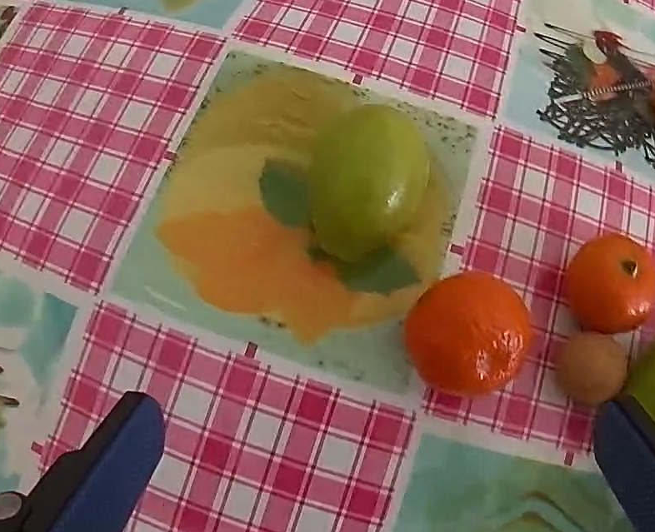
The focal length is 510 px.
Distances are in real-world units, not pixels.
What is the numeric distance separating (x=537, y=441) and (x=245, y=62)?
0.626 ft

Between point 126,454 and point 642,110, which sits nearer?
point 126,454

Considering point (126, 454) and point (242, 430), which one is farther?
point (242, 430)

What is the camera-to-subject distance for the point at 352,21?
0.706 ft

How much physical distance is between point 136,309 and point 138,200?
0.04 m

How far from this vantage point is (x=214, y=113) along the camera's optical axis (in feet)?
0.65

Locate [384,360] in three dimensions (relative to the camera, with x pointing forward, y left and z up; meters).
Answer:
(0.174, -0.019, -0.032)

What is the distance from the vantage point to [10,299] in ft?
0.57

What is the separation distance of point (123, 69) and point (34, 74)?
5.0 cm

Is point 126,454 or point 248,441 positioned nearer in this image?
point 126,454

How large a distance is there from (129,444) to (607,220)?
0.632ft

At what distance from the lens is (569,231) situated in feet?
0.62

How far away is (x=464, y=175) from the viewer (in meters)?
0.20

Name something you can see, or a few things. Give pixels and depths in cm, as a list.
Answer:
- mandarin [468, 332]: 14.3 cm
- green fruit [368, 182]: 16.0 cm
- brown fruit [593, 365]: 15.4 cm

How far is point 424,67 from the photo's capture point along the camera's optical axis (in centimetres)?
20.9

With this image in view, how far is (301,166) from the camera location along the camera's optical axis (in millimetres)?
193

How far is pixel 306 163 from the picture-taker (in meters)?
0.19

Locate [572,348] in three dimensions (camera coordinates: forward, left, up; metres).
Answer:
(0.160, -0.084, -0.029)
